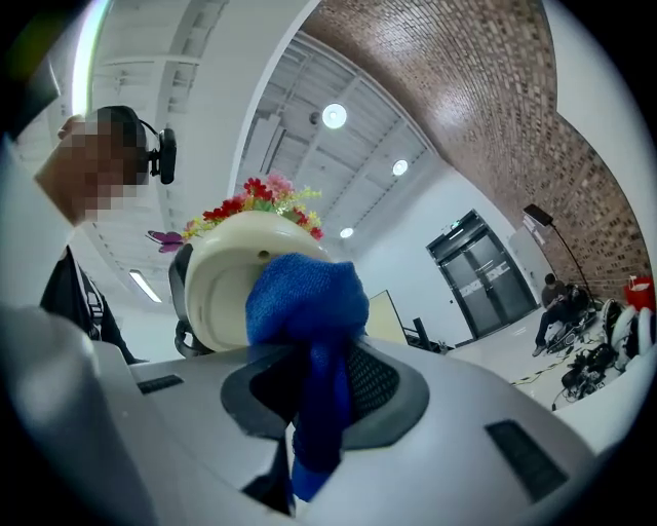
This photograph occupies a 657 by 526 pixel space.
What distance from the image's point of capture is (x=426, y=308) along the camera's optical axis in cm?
427.7

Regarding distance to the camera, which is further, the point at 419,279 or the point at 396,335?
the point at 419,279

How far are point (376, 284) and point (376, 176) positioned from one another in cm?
406.8

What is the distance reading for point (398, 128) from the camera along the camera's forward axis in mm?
3577

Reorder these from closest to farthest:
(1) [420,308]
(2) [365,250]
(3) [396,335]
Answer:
(3) [396,335] < (1) [420,308] < (2) [365,250]

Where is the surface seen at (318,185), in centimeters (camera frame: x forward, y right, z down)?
(499.1, -35.2, -250.5)

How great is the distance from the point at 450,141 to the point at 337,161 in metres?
3.185

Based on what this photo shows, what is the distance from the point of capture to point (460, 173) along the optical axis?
3561 millimetres

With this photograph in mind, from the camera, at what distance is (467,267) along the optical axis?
3.530m

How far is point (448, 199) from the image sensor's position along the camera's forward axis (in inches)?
157.15

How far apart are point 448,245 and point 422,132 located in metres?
3.434

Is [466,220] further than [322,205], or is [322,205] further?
[322,205]

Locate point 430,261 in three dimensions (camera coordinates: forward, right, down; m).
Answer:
(4.394, 3.197, 0.075)

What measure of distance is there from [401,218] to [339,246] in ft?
10.136

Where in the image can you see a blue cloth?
[308,308]

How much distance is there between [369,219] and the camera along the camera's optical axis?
21.432 feet

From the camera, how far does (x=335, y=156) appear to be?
427.7cm

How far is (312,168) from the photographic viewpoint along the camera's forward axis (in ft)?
14.587
